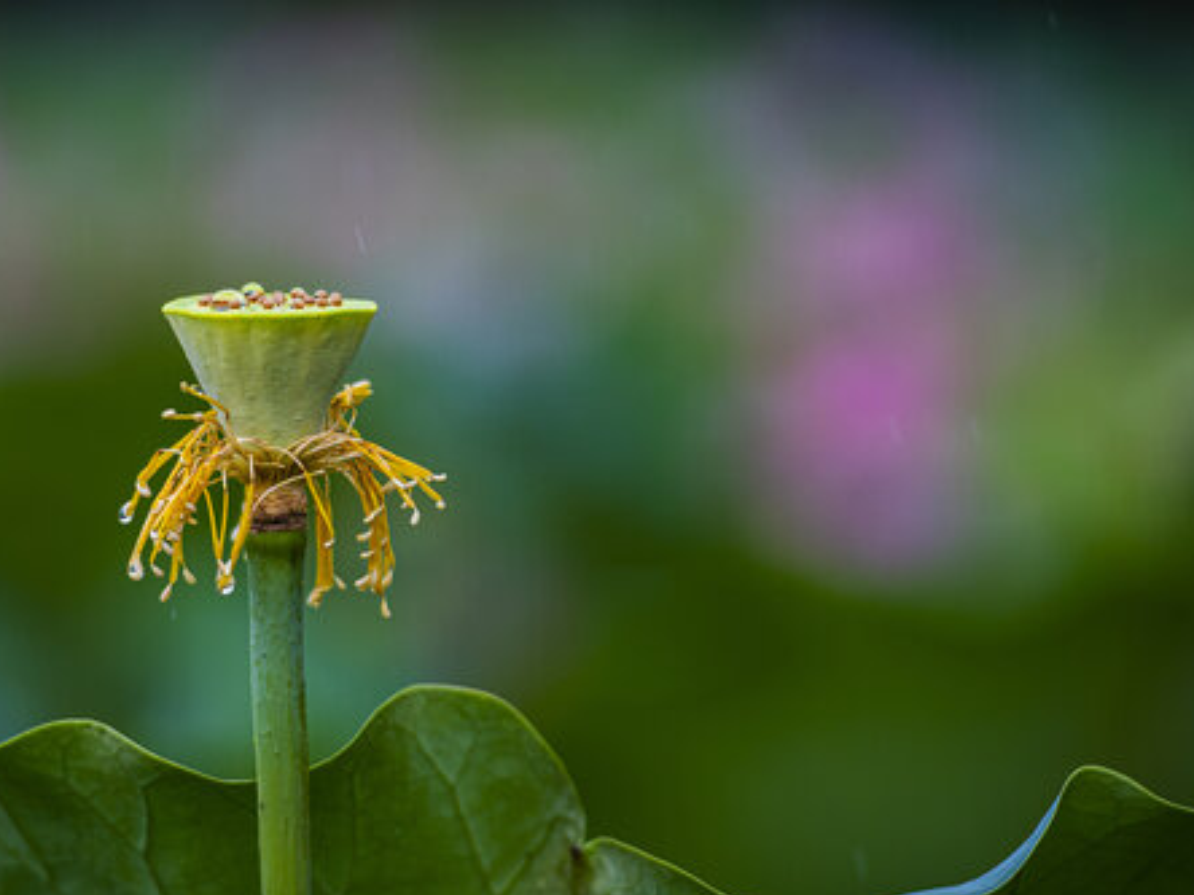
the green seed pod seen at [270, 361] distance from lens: 20.6 in
